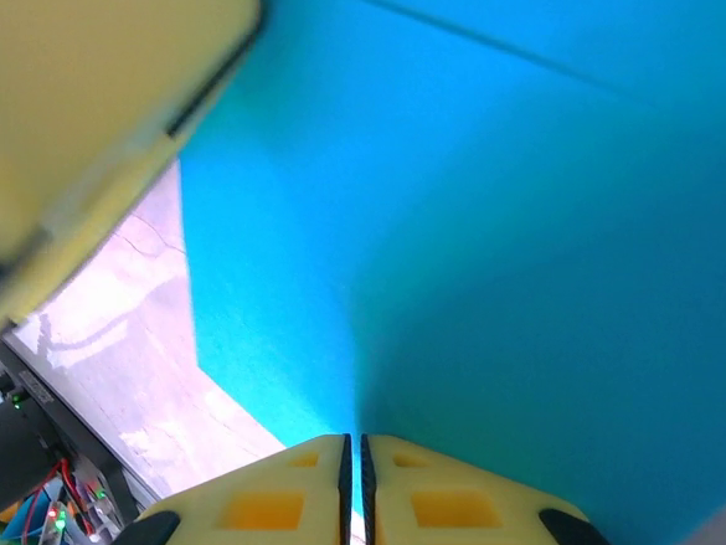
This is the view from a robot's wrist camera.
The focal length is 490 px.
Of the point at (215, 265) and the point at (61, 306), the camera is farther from the point at (61, 306).
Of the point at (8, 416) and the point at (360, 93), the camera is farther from the point at (8, 416).
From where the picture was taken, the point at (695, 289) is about 4.7 centimetres away.
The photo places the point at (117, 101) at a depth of 4.0 centimetres.
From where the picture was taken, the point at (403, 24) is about 5.4 centimetres away.
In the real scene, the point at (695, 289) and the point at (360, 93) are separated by 4.3 centimetres, point to point.
